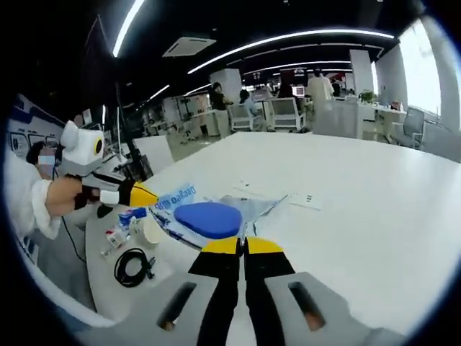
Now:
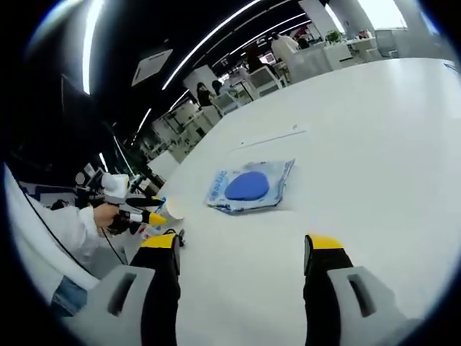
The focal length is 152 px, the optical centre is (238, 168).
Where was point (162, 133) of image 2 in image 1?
[168, 113]
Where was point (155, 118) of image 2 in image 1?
[168, 96]
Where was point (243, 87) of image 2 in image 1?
[262, 106]
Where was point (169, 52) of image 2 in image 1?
[211, 42]
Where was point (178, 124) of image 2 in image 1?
[186, 111]
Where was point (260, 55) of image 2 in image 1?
[292, 84]
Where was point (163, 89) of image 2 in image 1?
[188, 73]
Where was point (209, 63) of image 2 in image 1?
[241, 69]
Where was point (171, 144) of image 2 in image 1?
[171, 127]
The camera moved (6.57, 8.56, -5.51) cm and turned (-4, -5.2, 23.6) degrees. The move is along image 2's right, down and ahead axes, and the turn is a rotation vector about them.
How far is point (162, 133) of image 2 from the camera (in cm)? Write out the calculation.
In image 1: (168, 113)
Lens distortion: too large to triangulate
Depth by eye ≈ 493.8 cm
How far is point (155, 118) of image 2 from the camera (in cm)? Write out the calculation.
In image 1: (168, 96)
Lens distortion: too large to triangulate
Depth by eye ≈ 474.3 cm
